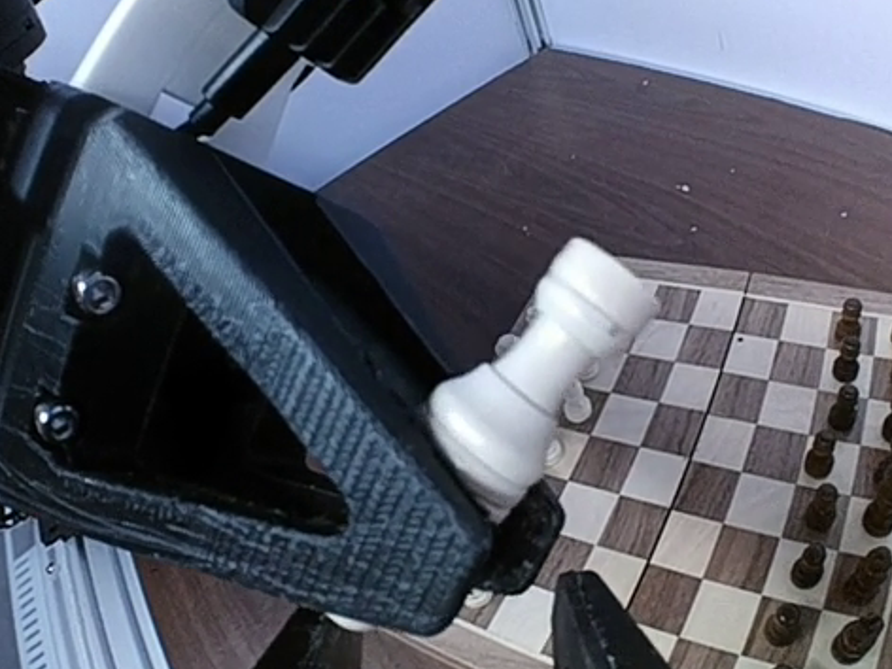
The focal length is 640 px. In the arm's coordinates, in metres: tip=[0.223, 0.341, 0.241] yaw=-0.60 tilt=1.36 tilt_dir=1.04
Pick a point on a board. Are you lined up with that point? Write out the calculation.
Board: at (685, 488)
Where the gripper would land, going straight down: (458, 604)
Gap right in the picture ≈ 0.057 m
Gap up in the picture ≈ 0.129 m
Picture right, in the arm's axes = (cos(yaw), sin(yaw)) = (cos(-0.60), sin(-0.60)) = (0.825, -0.565)
Picture up, in the arm's axes = (-sin(yaw), cos(yaw)) = (0.565, 0.825)
Move = gap right · picture right + gap up · picture up = 0.057 · (0.825, -0.565) + 0.129 · (0.565, 0.825) = (0.120, 0.074) m
New position = tip + move = (0.223, 0.341) + (0.120, 0.074) = (0.343, 0.415) m
Length of the move = √(0.120² + 0.074²) = 0.141 m
Lined up (within 0.02 m)? 0.141 ≥ 0.02, so no
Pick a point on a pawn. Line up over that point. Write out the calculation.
Pawn: at (819, 463)
Where the gripper would land, going straight down: (458, 604)
Gap right in the picture ≈ 0.126 m
Gap up in the picture ≈ 0.115 m
Picture right, in the arm's axes = (cos(yaw), sin(yaw)) = (cos(-0.60), sin(-0.60)) = (0.825, -0.565)
Picture up, in the arm's axes = (-sin(yaw), cos(yaw)) = (0.565, 0.825)
Move = gap right · picture right + gap up · picture up = 0.126 · (0.825, -0.565) + 0.115 · (0.565, 0.825) = (0.169, 0.024) m
New position = tip + move = (0.223, 0.341) + (0.169, 0.024) = (0.392, 0.365) m
Length of the move = √(0.169² + 0.024²) = 0.171 m
Lined up before moving (within 0.02 m)? 0.171 ≥ 0.02, so no
